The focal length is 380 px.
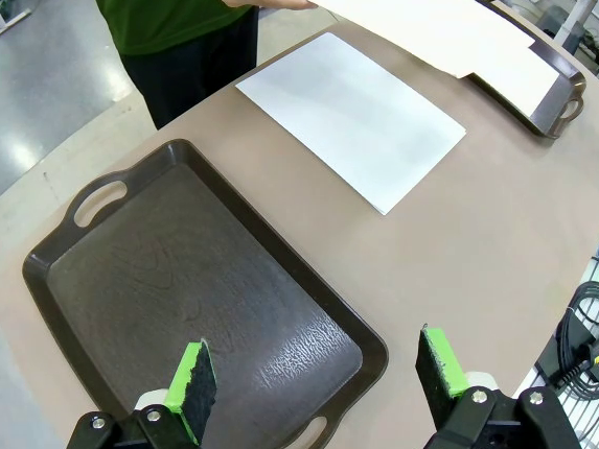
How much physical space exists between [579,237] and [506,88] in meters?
0.297

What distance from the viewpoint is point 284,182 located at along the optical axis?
49.0 cm

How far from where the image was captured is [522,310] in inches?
17.22

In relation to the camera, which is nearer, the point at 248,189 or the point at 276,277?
the point at 276,277

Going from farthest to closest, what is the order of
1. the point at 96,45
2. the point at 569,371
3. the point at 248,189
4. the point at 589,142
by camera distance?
the point at 96,45 → the point at 589,142 → the point at 569,371 → the point at 248,189

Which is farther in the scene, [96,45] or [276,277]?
[96,45]

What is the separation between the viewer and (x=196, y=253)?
0.440 meters

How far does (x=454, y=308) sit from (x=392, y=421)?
15.6cm

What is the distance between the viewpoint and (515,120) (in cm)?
56.9

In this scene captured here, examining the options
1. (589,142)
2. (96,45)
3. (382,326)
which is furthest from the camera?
(96,45)

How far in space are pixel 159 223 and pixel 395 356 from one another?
32.7cm

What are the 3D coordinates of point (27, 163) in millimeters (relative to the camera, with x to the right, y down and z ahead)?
(-1264, -287, 1427)

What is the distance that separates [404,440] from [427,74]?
1.832 feet

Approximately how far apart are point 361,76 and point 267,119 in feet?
0.582

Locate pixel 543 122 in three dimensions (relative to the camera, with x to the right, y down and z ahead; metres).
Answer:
(0.439, -0.184, 0.566)

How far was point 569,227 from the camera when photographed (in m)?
0.494

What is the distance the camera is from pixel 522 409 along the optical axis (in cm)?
8.1

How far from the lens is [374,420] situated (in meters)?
0.378

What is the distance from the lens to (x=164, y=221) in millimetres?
453

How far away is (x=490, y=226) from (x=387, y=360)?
0.811 feet

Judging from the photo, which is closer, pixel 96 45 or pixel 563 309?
pixel 563 309

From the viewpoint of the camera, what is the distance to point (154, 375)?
379 millimetres

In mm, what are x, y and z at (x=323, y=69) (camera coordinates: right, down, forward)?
(39, -251, 577)
